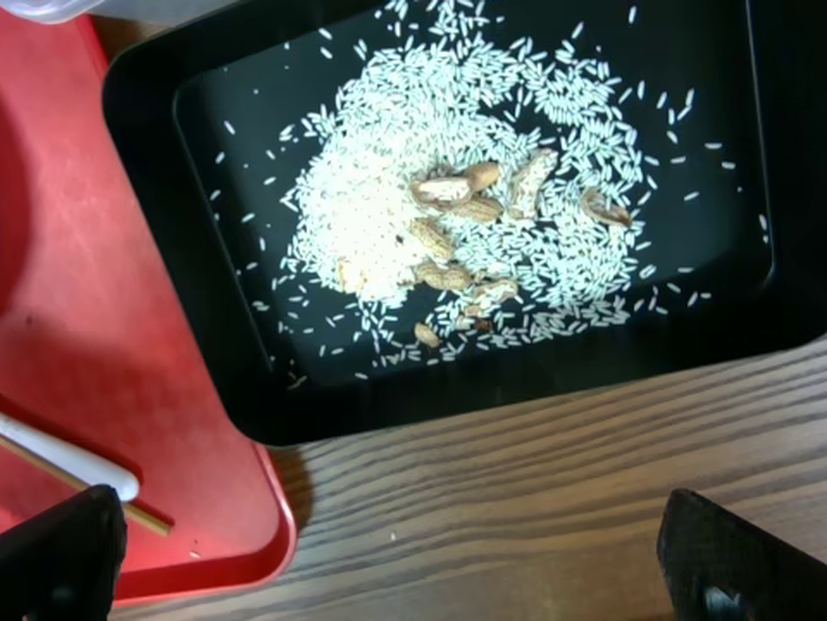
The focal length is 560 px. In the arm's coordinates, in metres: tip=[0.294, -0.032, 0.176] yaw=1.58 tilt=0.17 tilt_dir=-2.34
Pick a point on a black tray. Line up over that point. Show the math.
Black tray: at (746, 50)
Going straight down, the gripper lands at: (439, 269)
Error right in the image ≈ 0.119 m
Error up in the image ≈ 0.094 m
Image right, in the arm's axes = (cos(yaw), sin(yaw)) = (cos(1.58), sin(1.58)) = (-0.009, 1.000)
Image up, in the arm's axes = (-sin(yaw), cos(yaw)) = (-1.000, -0.009)
Move = error right · image right + error up · image up = 0.119 · (-0.009, 1.000) + 0.094 · (-1.000, -0.009) = (-0.095, 0.118) m
New position = tip + move = (0.294, -0.032) + (-0.095, 0.118) = (0.199, 0.086) m
Distance to move = √((-0.095)² + 0.118²) = 0.151 m
Lined up to begin with (within 0.02 m)? 0.151 ≥ 0.02, so no
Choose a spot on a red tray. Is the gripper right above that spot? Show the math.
Red tray: at (73, 338)
Going straight down, the gripper lands at: (439, 269)
Error right in the image ≈ -0.204 m
Error up in the image ≈ -0.049 m
Image right, in the arm's axes = (cos(yaw), sin(yaw)) = (cos(1.58), sin(1.58)) = (-0.009, 1.000)
Image up, in the arm's axes = (-sin(yaw), cos(yaw)) = (-1.000, -0.009)
Move = error right · image right + error up · image up = -0.204 · (-0.009, 1.000) + (-0.049) · (-1.000, -0.009) = (0.051, -0.204) m
New position = tip + move = (0.294, -0.032) + (0.051, -0.204) = (0.345, -0.236) m
Distance to move = √(0.051² + (-0.204)²) = 0.210 m
Lined up (within 0.02 m)? 0.210 ≥ 0.02, so no
